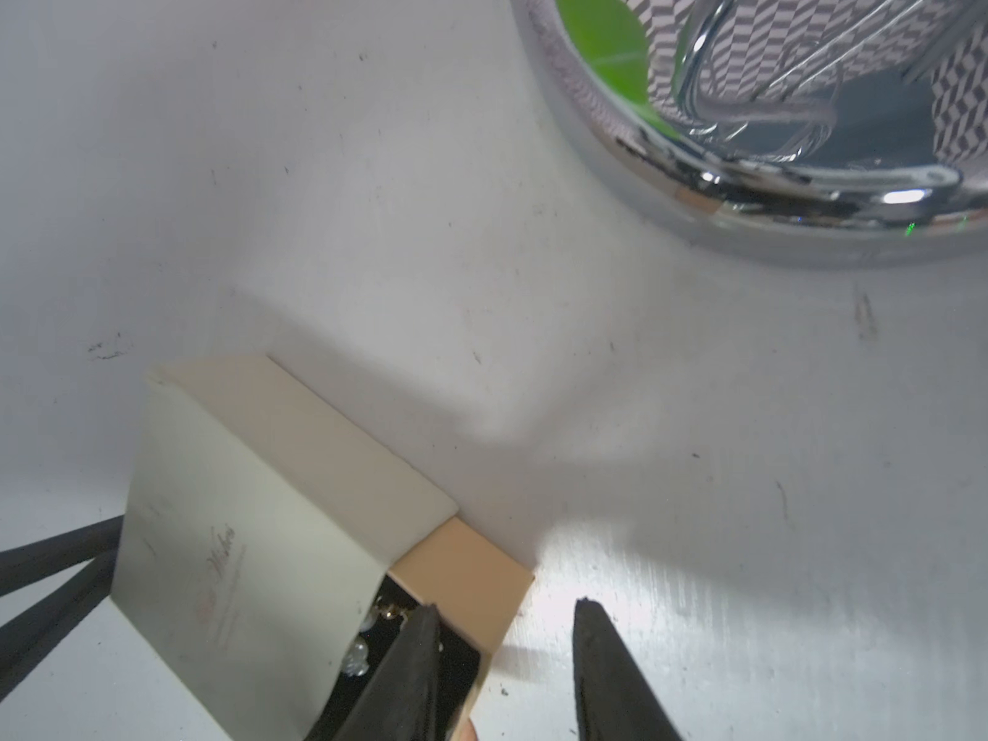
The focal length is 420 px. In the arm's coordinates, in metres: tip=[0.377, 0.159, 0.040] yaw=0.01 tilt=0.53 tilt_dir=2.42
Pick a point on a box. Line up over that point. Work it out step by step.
Box: pixel (273, 518)
Where the gripper would land: (510, 574)
Offset right in the picture ≈ -0.060 m
Offset up in the picture ≈ 0.014 m
Picture right, in the arm's axes = (cos(yaw), sin(yaw)) = (cos(0.01), sin(0.01)) = (1.000, 0.010)
Picture up, in the arm's axes = (-sin(yaw), cos(yaw)) = (-0.010, 1.000)
Move = offset right × picture right + offset up × picture up = -0.060 × (1.000, 0.010) + 0.014 × (-0.010, 1.000) = (-0.060, 0.013) m
Target = tip + move = (0.377, 0.159) + (-0.060, 0.013) = (0.317, 0.172) m
Length of the move = √((-0.060)² + 0.013²) = 0.061 m
Lined up before moving (within 0.02 m)? 0.061 ≥ 0.02, so no
